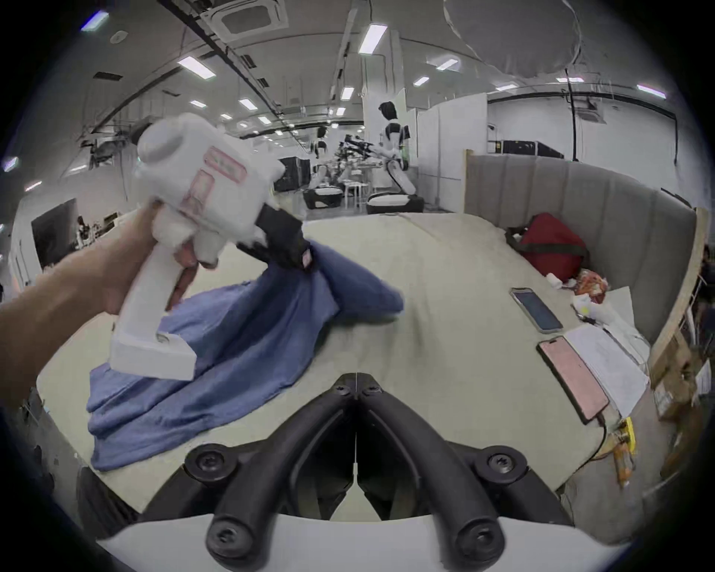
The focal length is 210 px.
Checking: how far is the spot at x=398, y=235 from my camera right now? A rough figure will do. About 73 centimetres from the camera.
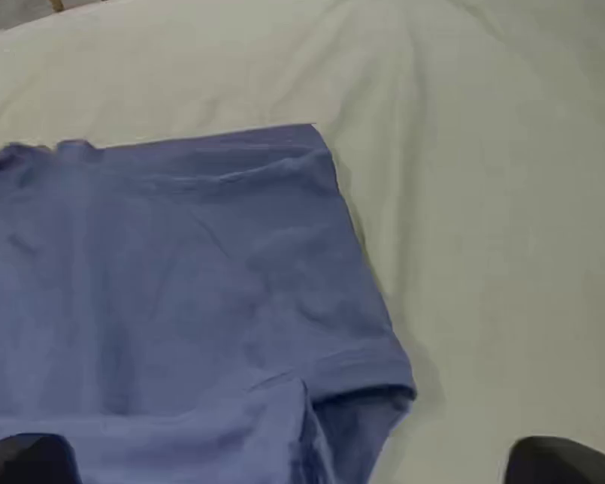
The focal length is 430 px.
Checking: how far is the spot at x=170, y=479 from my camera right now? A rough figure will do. About 15 centimetres from the camera.
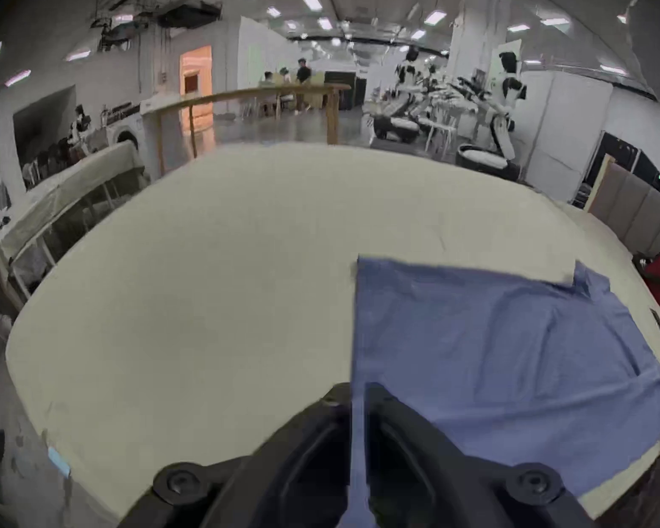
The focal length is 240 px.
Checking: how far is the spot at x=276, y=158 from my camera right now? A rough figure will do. About 79 centimetres from the camera.
